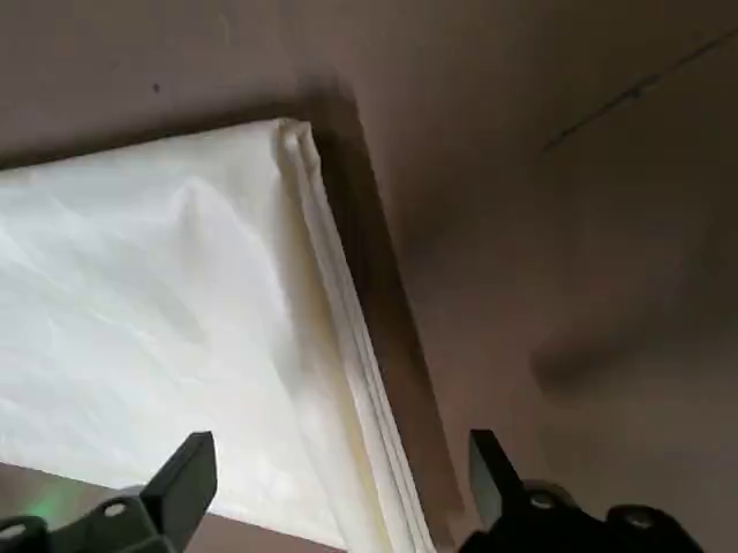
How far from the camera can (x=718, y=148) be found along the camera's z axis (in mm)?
99

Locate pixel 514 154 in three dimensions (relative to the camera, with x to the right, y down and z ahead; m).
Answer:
(0.037, -0.032, 0.114)

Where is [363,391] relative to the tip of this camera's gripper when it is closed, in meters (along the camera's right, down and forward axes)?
(0.006, -0.014, 0.007)

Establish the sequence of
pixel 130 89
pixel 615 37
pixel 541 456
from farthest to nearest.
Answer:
1. pixel 541 456
2. pixel 130 89
3. pixel 615 37

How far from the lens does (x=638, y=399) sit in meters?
0.144

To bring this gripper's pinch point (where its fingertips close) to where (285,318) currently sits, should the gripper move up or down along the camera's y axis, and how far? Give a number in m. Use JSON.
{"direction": "up", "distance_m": 0.042}

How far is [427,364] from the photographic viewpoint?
0.166 m

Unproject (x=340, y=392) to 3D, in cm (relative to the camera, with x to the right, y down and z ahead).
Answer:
(-1.1, 4.0, 15.8)

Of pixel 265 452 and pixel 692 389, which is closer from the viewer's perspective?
pixel 692 389

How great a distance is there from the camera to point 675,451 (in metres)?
0.150

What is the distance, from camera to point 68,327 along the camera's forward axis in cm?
22.4

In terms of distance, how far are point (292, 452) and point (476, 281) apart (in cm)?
13.6

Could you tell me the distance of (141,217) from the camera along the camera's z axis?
0.151m

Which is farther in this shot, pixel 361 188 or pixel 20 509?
pixel 20 509

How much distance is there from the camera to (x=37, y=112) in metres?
0.156

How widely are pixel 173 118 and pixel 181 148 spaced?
1.8cm

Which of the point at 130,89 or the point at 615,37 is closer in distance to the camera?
the point at 615,37

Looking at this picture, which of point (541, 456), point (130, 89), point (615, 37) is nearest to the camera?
point (615, 37)

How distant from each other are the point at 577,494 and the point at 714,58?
0.528ft

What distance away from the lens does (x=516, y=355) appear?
0.149m

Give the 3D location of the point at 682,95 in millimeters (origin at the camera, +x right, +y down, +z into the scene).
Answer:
(67, -40, 96)

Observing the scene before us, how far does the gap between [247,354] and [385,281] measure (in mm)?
71

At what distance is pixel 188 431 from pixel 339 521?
0.098 meters

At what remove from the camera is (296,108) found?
125 mm

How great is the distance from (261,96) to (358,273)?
2.47 inches

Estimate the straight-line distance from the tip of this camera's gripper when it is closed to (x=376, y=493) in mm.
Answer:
51

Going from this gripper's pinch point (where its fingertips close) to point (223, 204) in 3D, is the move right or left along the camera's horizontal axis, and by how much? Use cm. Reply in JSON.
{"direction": "left", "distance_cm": 3.5}
